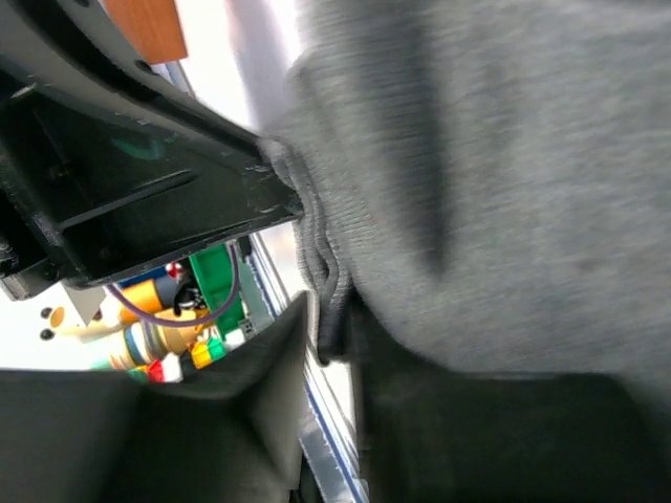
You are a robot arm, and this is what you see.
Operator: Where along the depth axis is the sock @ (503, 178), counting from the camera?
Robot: Approx. 2.5 in
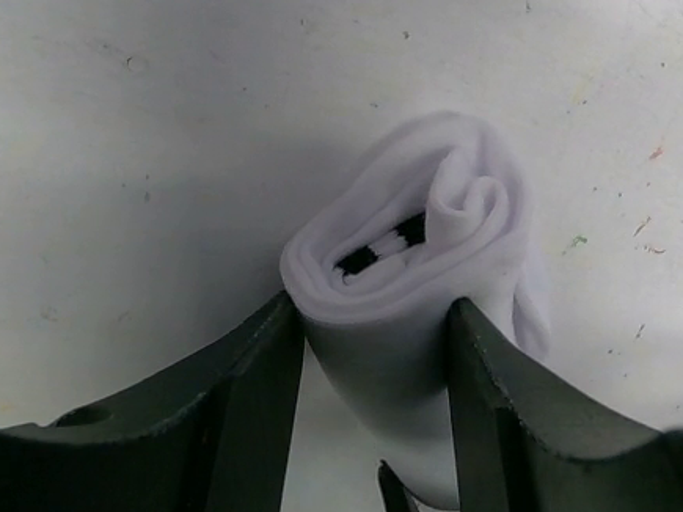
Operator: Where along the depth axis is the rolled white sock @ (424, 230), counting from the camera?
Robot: Approx. 5.8 in
